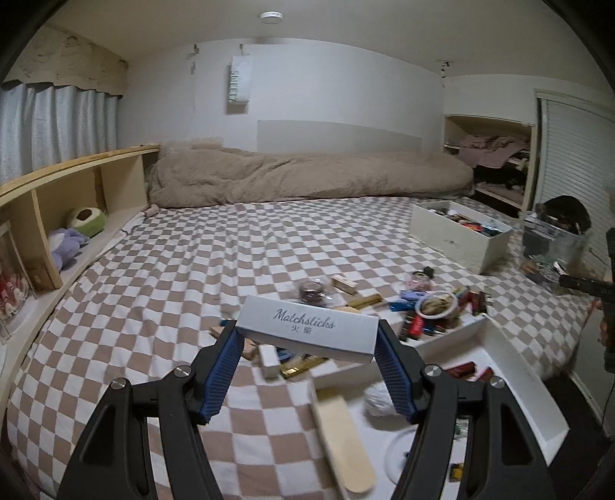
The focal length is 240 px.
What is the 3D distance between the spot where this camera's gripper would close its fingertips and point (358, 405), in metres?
0.190

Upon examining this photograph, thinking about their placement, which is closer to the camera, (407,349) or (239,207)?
(407,349)

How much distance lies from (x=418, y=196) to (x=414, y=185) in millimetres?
85

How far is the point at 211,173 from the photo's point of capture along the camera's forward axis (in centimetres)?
96.9

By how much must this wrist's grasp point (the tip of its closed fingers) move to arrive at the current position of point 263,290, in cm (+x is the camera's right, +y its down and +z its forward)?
(-8.8, 2.1, 35.8)

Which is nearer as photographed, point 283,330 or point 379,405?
point 283,330

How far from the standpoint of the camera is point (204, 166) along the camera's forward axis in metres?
0.960

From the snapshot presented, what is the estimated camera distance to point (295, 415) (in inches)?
9.42

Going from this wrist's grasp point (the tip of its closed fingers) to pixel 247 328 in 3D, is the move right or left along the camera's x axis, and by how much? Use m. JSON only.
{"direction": "left", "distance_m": 0.025}

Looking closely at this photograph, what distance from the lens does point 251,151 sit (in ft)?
4.058

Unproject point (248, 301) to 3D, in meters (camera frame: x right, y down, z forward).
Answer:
(-0.027, 0.018, 0.110)

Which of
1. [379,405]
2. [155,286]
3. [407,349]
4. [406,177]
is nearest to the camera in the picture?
[407,349]

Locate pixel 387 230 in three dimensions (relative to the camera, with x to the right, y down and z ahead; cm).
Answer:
(29.4, -11.8, 80.0)

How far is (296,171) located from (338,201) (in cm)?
25.7

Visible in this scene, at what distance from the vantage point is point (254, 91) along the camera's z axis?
3.497 feet

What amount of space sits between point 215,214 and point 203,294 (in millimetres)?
528

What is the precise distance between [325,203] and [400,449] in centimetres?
99.8

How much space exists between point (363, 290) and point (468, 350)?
9.90 inches

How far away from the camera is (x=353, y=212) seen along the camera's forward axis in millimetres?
957

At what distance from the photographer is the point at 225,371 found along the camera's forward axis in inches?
3.31

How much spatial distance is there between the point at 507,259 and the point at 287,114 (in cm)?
131.6

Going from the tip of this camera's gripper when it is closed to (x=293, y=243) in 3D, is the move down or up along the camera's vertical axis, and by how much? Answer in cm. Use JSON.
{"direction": "up", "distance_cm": 9.2}

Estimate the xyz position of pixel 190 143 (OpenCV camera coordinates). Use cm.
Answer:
(-59.0, -61.6, 99.9)

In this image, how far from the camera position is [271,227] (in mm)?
785

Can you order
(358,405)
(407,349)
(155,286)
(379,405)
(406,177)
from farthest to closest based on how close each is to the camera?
(406,177), (155,286), (358,405), (379,405), (407,349)

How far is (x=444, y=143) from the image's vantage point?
1.448m
